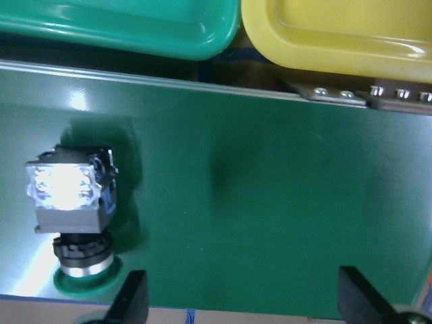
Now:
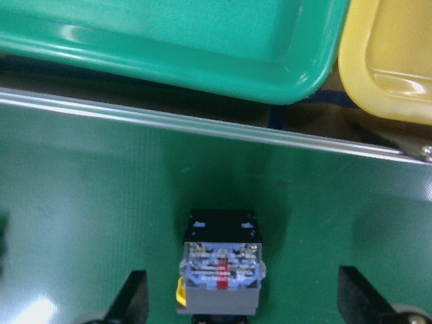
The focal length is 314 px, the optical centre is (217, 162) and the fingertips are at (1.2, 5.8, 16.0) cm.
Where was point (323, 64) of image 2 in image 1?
[231, 20]
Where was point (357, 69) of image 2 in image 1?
[260, 23]
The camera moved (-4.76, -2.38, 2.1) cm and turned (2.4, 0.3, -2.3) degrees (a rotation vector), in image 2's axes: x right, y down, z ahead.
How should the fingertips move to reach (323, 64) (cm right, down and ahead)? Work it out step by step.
In image 1: (231, 20)
Lens distortion: small
With the camera's turn undone = (231, 20) rotated by (-2.4, -0.3, 2.3) degrees = (234, 36)
Parallax in x = 234 − 323 = -89 px
Pixels from centre = 234 − 217 = 17 px
Depth = (focal length × move right − pixels from centre × move ahead) ÷ parallax = (314 × (-4.76) − 17 × 2.1) ÷ (-89) = (-1494.64 − 35.7) ÷ (-89) = -1530.34 ÷ (-89) = 17.2 cm
Right of the camera = (x − centre x) × depth ÷ focal length = (323 − 217) × 17.2 ÷ 314 = 5.8 cm
Down from the camera = (y − centre y) × depth ÷ focal length = (64 − 162) × 17.2 ÷ 314 = -5.4 cm
From the fingertips = (right, down, depth) − fingertips = (5.8, -5.4, 17.2) − (1.2, 5.8, 16.0) = (4.6, -11.2, 1.2) cm
Would closing now pinch that exact spot? no
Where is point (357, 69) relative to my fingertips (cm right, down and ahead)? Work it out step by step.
In image 1: (260, 23)
Lens distortion: small
With the camera's turn undone = (260, 23) rotated by (-2.4, -0.3, 2.3) degrees = (263, 40)
Parallax in x = 263 − 357 = -94 px
Pixels from centre = 263 − 217 = 46 px
Depth = (focal length × move right − pixels from centre × move ahead) ÷ parallax = (314 × (-4.76) − 46 × 2.1) ÷ (-94) = (-1494.64 − 96.6) ÷ (-94) = -1591.24 ÷ (-94) = 16.9 cm
Right of the camera = (x − centre x) × depth ÷ focal length = (357 − 217) × 16.9 ÷ 314 = 7.5 cm
Down from the camera = (y − centre y) × depth ÷ focal length = (69 − 162) × 16.9 ÷ 314 = -5.0 cm
From the fingertips = (right, down, depth) − fingertips = (7.5, -5.0, 16.9) − (1.2, 5.8, 16.0) = (6.3, -10.8, 0.9) cm
Would closing now pinch that exact spot? no
